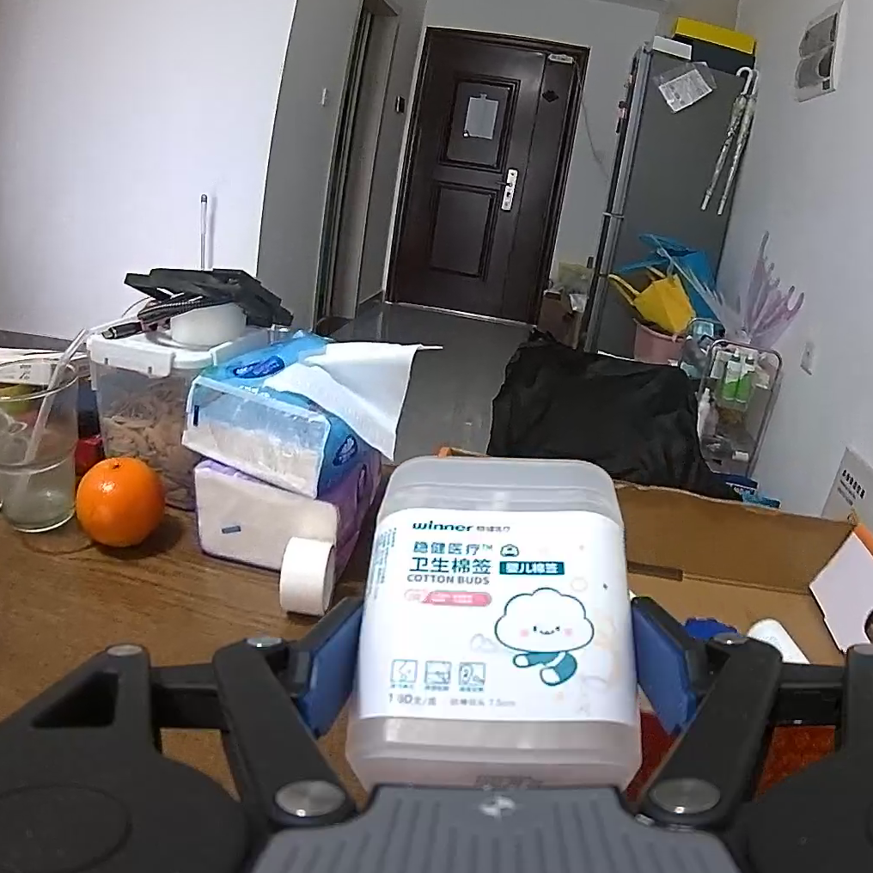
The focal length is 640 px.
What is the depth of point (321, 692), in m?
0.108
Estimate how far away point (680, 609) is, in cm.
43.8
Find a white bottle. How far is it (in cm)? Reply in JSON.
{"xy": [496, 674], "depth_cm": 11.7}
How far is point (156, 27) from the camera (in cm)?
204.7
